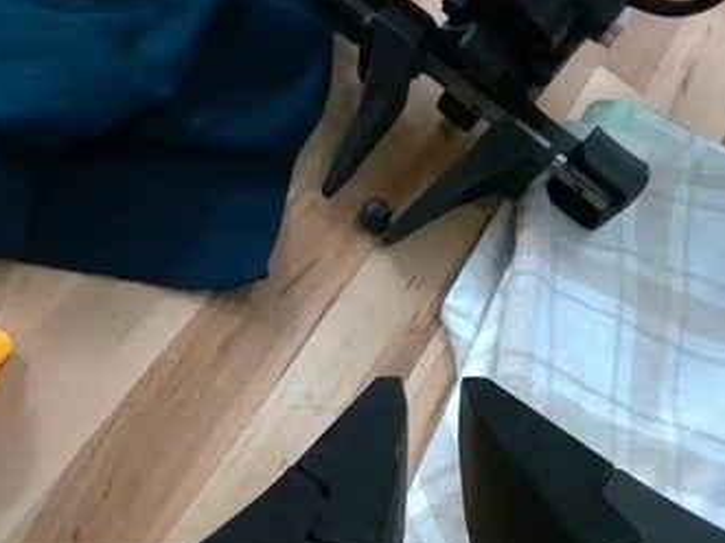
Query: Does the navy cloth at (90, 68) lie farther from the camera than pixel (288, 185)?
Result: nope
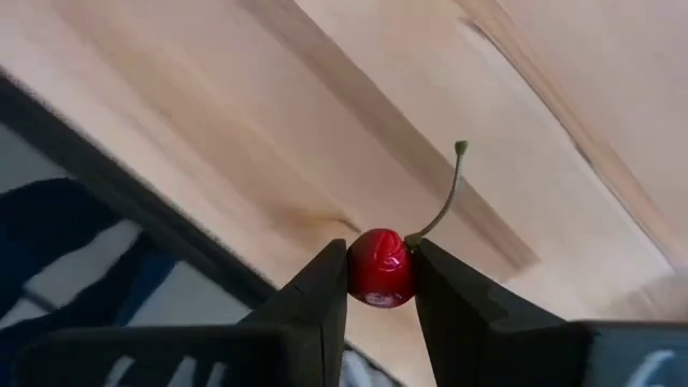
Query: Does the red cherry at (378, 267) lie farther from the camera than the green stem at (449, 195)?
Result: nope
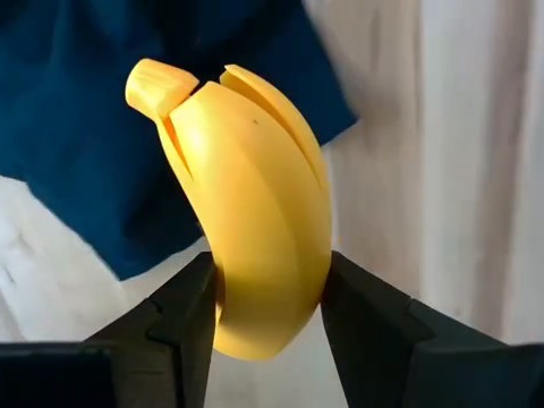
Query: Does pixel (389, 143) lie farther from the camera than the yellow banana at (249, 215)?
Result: yep
